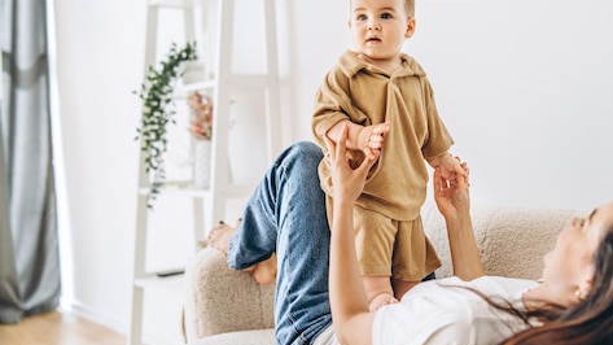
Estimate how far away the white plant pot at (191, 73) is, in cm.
289.8
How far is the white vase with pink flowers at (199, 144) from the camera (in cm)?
282.8
